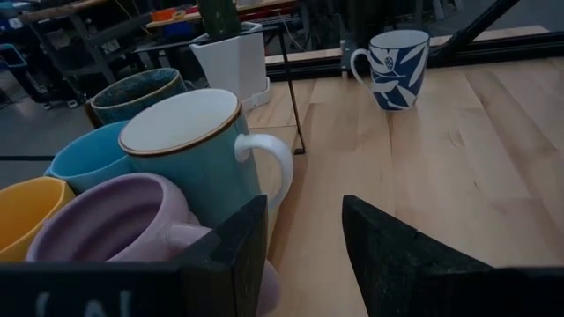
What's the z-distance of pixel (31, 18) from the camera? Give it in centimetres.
302.2 cm
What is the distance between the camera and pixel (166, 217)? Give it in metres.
0.149 m
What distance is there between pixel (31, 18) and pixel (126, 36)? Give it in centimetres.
88.8 cm
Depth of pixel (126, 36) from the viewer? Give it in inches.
137.7 in
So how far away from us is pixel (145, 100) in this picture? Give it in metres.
0.285 m
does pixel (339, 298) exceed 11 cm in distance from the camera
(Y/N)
Y
